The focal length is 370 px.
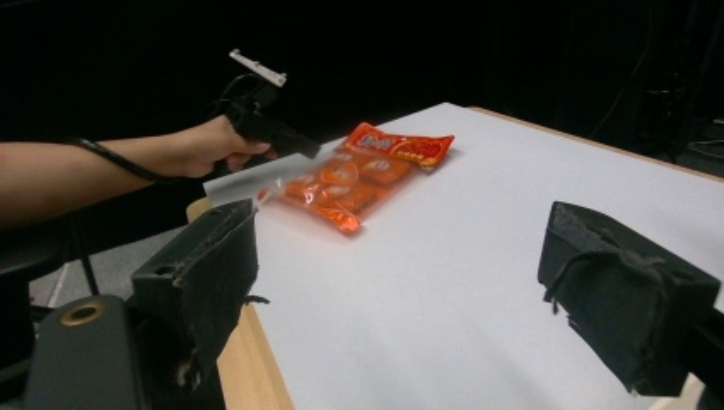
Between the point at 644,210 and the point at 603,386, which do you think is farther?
the point at 644,210

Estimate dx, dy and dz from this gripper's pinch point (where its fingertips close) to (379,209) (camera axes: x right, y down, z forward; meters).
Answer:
(0.015, -0.001, 0.353)

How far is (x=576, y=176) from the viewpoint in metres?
0.46

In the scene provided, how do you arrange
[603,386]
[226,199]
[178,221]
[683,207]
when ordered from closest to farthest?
[603,386], [683,207], [226,199], [178,221]

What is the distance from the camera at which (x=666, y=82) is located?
152.4 centimetres

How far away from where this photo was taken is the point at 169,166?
48.0 cm

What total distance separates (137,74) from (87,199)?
0.78 m

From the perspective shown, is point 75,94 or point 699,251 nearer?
point 699,251

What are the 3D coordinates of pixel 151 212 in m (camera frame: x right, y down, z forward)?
(-0.802, 0.032, 1.411)

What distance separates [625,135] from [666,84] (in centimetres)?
30.2

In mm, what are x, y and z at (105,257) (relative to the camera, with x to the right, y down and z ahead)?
(-1150, 237, 1655)

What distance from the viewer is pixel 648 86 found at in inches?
55.88

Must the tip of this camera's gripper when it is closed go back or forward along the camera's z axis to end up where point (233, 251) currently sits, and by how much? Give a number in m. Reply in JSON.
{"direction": "back", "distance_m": 0.030}

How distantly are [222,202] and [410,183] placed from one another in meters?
0.27

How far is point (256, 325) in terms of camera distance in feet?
1.17

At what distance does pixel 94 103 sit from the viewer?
3.426 ft

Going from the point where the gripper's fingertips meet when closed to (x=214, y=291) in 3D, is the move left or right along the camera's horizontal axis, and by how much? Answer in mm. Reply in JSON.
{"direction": "left", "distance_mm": 38}

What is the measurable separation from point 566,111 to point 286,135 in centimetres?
136.5

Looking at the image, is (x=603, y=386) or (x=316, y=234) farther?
(x=316, y=234)

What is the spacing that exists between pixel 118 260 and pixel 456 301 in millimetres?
1731

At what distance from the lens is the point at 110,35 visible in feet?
3.26

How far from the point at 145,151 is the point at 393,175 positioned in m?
0.32

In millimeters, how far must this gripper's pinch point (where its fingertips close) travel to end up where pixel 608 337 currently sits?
60

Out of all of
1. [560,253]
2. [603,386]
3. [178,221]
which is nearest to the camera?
[560,253]

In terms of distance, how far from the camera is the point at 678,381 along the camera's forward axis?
68 mm

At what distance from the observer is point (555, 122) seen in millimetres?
1492

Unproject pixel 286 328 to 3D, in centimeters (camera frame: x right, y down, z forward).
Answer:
(-6.6, 11.0, 32.6)
